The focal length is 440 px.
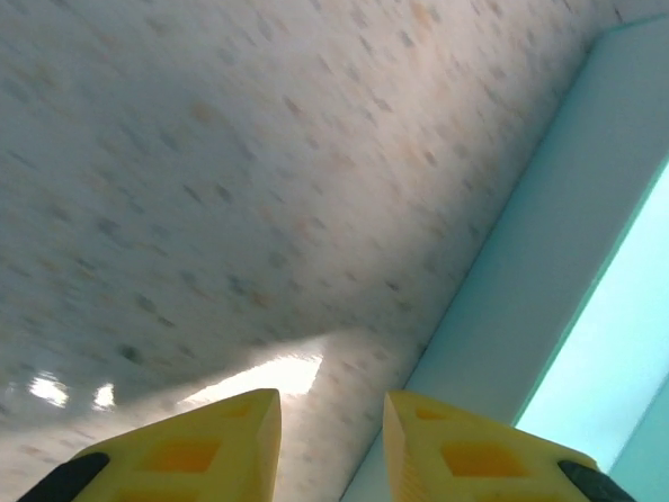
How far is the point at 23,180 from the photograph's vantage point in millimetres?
80

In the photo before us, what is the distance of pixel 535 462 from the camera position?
0.06 m

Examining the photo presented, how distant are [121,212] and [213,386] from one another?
4.5cm

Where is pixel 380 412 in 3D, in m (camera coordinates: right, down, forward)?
(0.013, 0.045, 0.121)

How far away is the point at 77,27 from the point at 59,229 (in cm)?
3.7

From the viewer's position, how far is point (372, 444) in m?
0.12

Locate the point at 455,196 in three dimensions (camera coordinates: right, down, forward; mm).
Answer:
(31, -14, 112)

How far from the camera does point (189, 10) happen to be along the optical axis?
82mm

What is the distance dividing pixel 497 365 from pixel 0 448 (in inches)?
4.26

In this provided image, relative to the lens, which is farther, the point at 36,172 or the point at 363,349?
the point at 363,349

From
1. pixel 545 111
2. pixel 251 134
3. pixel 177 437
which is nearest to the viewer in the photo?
pixel 177 437

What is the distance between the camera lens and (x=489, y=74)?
0.11 meters

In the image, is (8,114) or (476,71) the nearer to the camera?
(8,114)

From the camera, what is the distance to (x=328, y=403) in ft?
0.38

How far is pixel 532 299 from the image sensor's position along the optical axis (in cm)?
9.6

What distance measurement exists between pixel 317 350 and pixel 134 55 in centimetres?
7.6

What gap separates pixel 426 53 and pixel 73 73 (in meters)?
0.07

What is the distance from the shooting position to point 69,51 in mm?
77

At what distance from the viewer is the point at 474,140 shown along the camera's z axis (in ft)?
0.36

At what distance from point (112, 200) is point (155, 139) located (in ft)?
0.05

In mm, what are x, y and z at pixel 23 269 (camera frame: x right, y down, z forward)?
(-61, 4, 84)

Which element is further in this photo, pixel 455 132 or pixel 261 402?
pixel 455 132

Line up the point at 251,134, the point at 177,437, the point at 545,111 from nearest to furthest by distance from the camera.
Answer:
the point at 177,437, the point at 251,134, the point at 545,111
